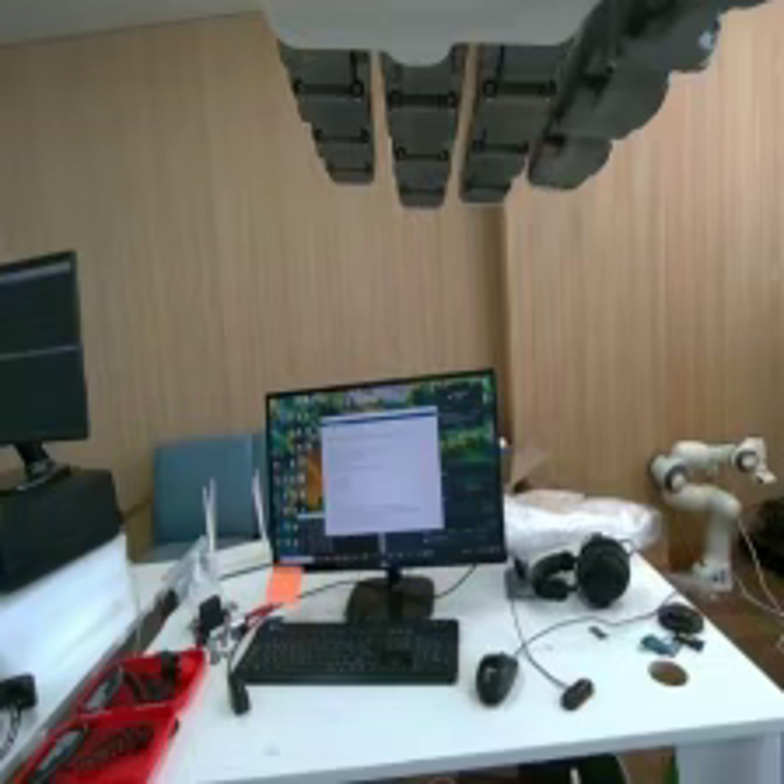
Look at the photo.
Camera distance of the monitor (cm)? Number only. 109.9
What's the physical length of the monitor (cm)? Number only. 53.0
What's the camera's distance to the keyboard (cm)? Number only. 95.4
